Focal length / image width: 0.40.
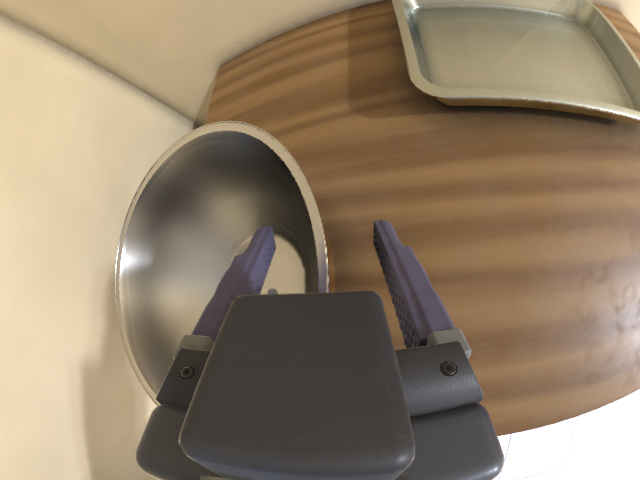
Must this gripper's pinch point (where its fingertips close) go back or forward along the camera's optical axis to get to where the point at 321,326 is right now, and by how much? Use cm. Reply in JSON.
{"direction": "back", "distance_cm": 12.7}

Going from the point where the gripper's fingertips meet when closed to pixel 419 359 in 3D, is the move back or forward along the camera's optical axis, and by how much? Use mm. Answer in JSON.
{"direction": "back", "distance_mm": 113}

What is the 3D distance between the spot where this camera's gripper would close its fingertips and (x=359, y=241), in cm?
8.7

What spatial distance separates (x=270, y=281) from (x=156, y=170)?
0.571 ft

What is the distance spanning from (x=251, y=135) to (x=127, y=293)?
227 millimetres

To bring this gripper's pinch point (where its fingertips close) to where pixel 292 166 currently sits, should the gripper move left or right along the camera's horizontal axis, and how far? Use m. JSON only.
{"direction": "left", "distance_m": 0.018}

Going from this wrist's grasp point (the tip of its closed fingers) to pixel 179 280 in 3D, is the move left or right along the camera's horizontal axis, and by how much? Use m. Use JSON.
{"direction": "left", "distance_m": 0.178}

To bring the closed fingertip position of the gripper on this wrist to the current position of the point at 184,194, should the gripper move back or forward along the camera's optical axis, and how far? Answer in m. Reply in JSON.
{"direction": "forward", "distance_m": 0.090}

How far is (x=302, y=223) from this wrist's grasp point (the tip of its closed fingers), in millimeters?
75

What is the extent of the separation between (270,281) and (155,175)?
0.566ft

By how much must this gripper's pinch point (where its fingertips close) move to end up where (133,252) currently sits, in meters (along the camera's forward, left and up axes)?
(0.071, 0.218, -0.018)

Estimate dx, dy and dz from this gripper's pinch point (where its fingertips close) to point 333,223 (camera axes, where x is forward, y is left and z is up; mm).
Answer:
(93, -12, 14)

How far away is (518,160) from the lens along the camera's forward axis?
7.53 inches

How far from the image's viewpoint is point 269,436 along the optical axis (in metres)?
0.02

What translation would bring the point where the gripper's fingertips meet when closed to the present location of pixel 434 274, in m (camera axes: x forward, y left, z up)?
(0.045, -0.101, -0.035)

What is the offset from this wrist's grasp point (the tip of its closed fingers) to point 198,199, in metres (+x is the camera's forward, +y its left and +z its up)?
(0.101, 0.143, 0.043)

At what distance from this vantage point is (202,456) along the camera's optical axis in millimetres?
22

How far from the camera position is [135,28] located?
0.27 meters

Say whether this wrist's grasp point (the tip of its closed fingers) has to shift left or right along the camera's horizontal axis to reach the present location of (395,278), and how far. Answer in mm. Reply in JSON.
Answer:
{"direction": "right", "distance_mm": 31}

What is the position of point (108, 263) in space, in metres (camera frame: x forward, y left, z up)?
(0.368, 0.404, -0.045)
